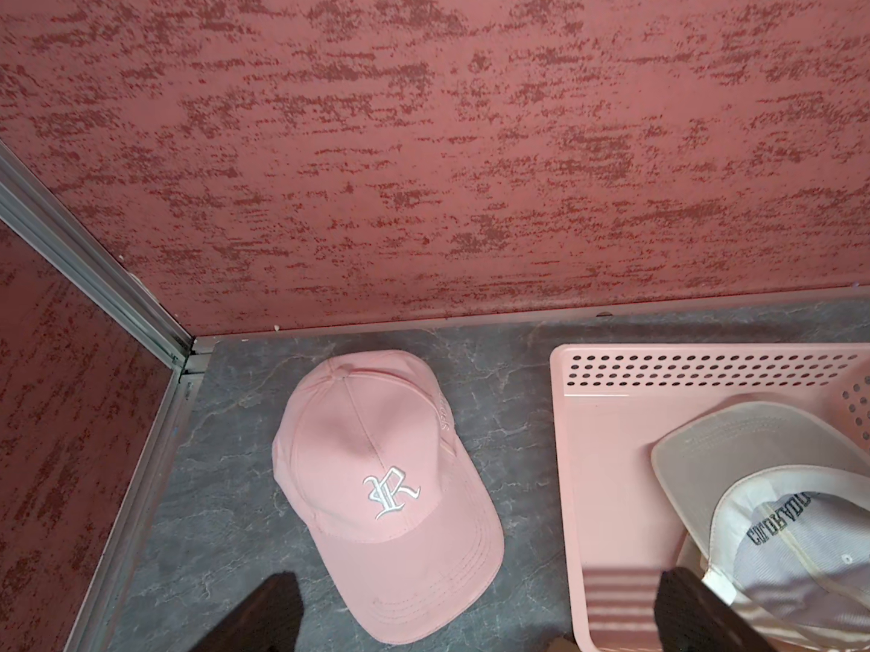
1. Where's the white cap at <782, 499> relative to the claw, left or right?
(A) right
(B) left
(A)
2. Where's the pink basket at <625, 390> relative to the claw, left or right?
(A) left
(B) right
(B)
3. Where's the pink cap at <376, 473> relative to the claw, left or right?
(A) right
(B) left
(B)
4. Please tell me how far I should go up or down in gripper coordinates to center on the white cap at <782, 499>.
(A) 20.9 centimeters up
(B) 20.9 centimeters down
(B)
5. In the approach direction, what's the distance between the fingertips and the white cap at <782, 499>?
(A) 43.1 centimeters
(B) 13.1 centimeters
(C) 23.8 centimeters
(C)
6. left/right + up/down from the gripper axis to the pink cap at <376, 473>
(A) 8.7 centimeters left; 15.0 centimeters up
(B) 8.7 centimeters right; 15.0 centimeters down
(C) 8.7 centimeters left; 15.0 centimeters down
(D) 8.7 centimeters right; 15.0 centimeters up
(C)
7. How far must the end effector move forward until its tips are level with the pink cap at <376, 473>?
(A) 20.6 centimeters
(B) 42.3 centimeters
(A)
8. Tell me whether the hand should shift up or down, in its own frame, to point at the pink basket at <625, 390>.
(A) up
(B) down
(B)
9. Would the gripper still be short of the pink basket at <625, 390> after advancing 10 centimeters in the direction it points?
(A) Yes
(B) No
(A)
